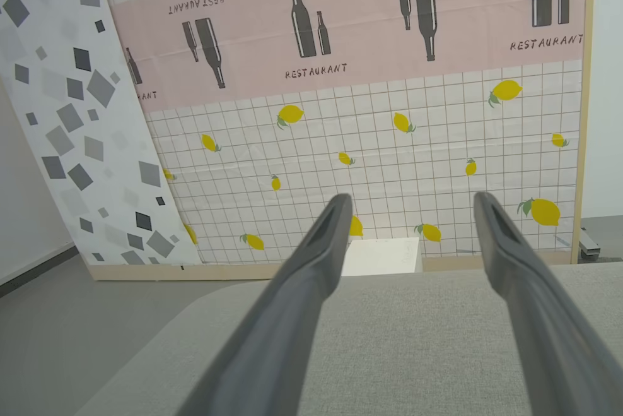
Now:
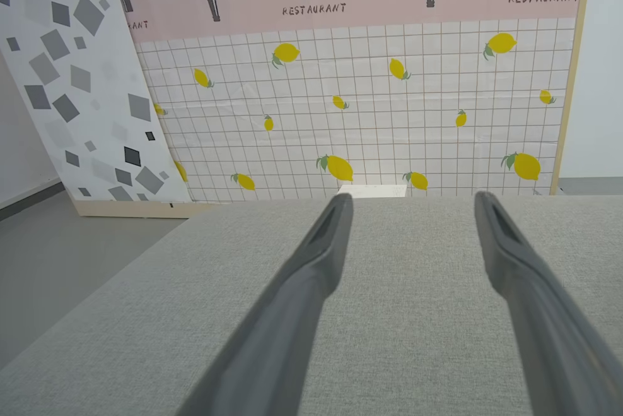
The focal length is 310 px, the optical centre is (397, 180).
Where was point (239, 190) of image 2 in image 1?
[249, 251]
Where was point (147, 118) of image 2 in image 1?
[157, 184]
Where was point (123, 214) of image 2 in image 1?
[136, 277]
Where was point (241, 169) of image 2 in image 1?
[250, 229]
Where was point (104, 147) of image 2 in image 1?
[117, 213]
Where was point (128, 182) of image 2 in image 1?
[139, 246]
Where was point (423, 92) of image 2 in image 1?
[429, 143]
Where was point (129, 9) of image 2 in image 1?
[138, 81]
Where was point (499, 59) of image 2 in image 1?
[505, 105]
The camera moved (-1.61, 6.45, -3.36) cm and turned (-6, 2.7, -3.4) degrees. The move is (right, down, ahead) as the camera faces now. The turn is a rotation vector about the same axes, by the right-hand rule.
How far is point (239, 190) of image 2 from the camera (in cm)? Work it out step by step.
In image 1: (249, 251)
Lens distortion: small
With the camera's turn undone = (249, 251) rotated by (6, -2.7, 3.4) degrees = (230, 209)
Disparity in y = 209 - 190 = 19 px
Pixels from centre = 209 - 180 = 29 px
Depth = (focal length × move down - pixels from centre × move ahead) / disparity = (310 × 6.45 - 29 × (-3.36)) / 19 = (1999.5 - (-97.44)) / 19 = 2096.94 / 19 = 110.4 cm
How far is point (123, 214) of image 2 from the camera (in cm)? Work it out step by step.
In image 1: (136, 277)
Lens distortion: too large to triangulate
Depth ≈ 120.2 cm
